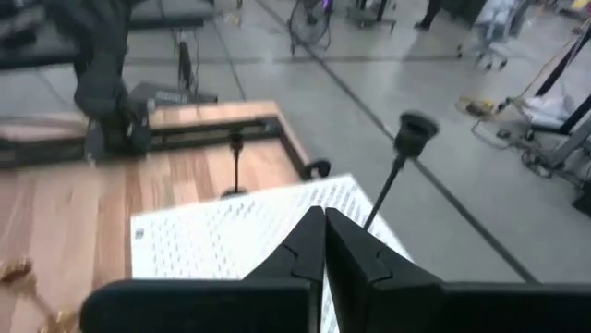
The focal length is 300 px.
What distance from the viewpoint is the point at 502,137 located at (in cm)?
268.3

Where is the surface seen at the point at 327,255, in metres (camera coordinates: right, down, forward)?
(0.009, 0.026, 0.091)

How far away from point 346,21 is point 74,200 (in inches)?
185.12

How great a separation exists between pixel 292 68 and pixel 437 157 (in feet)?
5.441

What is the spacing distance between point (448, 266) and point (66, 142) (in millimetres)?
1708

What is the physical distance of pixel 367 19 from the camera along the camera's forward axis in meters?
4.331

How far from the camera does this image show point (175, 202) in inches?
22.99

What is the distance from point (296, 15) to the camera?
343.3cm

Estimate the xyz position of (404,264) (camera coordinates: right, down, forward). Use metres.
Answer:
(0.023, 0.021, 0.065)

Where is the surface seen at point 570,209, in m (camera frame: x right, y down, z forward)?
(1.916, 0.289, 2.095)

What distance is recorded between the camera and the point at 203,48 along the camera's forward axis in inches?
122.97

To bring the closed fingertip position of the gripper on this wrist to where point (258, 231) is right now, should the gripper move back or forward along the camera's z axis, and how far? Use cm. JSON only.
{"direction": "forward", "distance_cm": 27.0}

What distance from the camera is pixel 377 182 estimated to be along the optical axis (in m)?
2.001

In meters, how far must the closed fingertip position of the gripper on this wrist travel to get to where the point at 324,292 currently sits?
0.255

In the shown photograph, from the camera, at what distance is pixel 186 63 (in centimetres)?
144.4

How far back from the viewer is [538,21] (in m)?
4.977

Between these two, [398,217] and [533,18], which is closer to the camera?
[398,217]

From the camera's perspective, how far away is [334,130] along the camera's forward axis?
2.376 m

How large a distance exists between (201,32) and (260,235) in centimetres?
358.2

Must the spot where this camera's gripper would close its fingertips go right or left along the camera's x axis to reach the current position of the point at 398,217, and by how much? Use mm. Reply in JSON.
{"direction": "right", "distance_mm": 597}

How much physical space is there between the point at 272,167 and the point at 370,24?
448.7 centimetres

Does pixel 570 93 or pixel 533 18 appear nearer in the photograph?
pixel 570 93

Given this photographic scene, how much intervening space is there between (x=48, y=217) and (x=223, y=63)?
268.4 centimetres

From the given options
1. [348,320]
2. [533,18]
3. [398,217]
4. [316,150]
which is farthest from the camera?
[533,18]

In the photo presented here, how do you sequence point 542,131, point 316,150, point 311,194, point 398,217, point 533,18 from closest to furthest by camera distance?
point 311,194 < point 398,217 < point 316,150 < point 542,131 < point 533,18

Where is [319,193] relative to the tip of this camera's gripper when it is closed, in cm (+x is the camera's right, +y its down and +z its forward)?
(2.4, 1.9, 33.6)

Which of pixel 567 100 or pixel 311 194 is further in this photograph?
pixel 567 100
